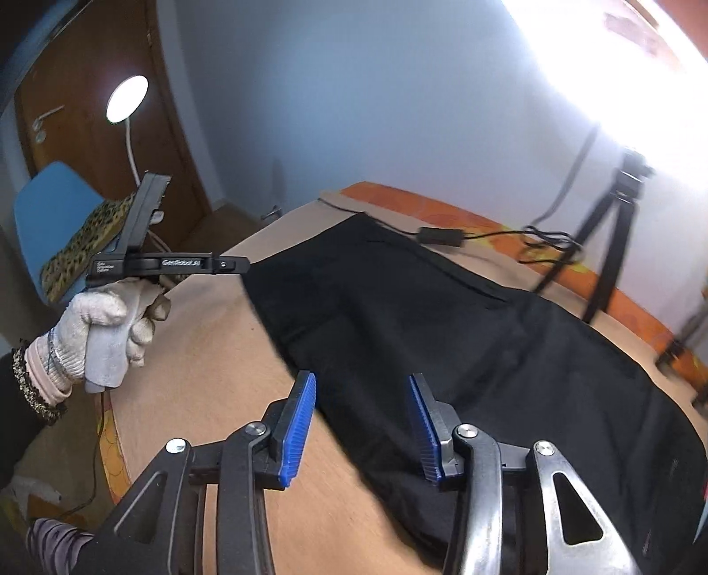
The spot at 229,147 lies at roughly 941 mm from the camera.
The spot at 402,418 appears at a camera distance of 194 mm.
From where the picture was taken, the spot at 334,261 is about 345 mm away.
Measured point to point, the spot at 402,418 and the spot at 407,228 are 290 mm apart.
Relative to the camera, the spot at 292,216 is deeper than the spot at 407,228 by 66 mm.
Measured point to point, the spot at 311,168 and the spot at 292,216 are 305 mm apart.
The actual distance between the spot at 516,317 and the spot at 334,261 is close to 225 mm.
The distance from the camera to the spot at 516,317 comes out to 251 mm.
